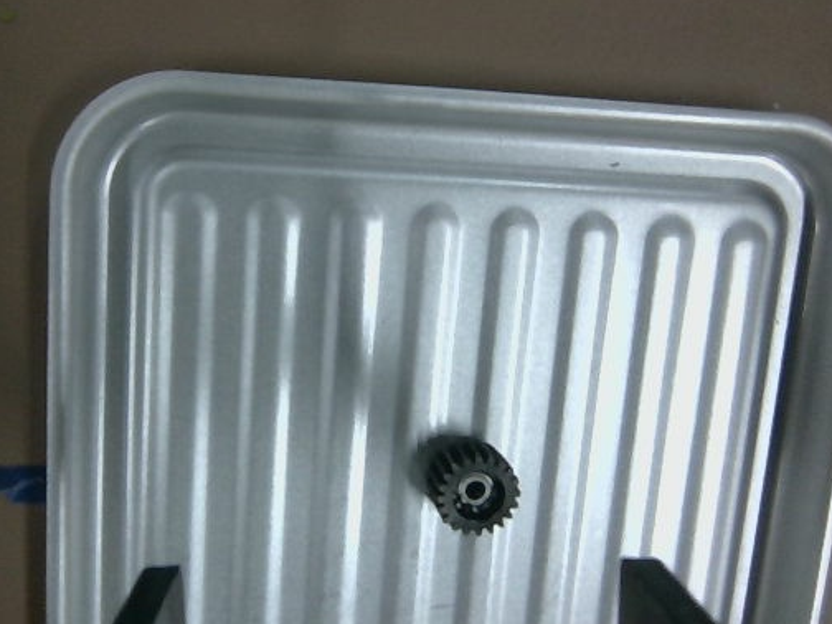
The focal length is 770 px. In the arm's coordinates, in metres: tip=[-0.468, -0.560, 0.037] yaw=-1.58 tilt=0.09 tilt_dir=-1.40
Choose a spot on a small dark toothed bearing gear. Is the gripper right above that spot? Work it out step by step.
Small dark toothed bearing gear: at (474, 487)
Where the gripper would land: (371, 511)
Offset right in the image ~ 0.026 m
Offset up in the image ~ 0.007 m
Image right, in the arm's axes = (cos(yaw), sin(yaw)) = (cos(-1.58), sin(-1.58)) = (-0.009, -1.000)
Image up, in the arm's axes = (-sin(yaw), cos(yaw)) = (1.000, -0.009)
Move = offset right * image right + offset up * image up = 0.026 * (-0.009, -1.000) + 0.007 * (1.000, -0.009) = (0.007, -0.026) m
Target = tip + move = (-0.468, -0.560) + (0.007, -0.026) = (-0.461, -0.586) m
Distance to move = sqrt(0.007**2 + (-0.026)**2) = 0.027 m
Lined up (within 0.02 m)? 0.027 >= 0.02, so no
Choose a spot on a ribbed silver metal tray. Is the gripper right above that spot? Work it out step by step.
Ribbed silver metal tray: at (312, 274)
Where the gripper would land: (371, 511)
Offset right in the image ~ -0.014 m
Offset up in the image ~ 0.063 m
Image right, in the arm's axes = (cos(yaw), sin(yaw)) = (cos(-1.58), sin(-1.58)) = (-0.009, -1.000)
Image up, in the arm's axes = (-sin(yaw), cos(yaw)) = (1.000, -0.009)
Move = offset right * image right + offset up * image up = -0.014 * (-0.009, -1.000) + 0.063 * (1.000, -0.009) = (0.063, 0.013) m
Target = tip + move = (-0.468, -0.560) + (0.063, 0.013) = (-0.405, -0.547) m
Distance to move = sqrt(0.063**2 + 0.013**2) = 0.064 m
Lined up (within 0.02 m)? 0.064 >= 0.02, so no
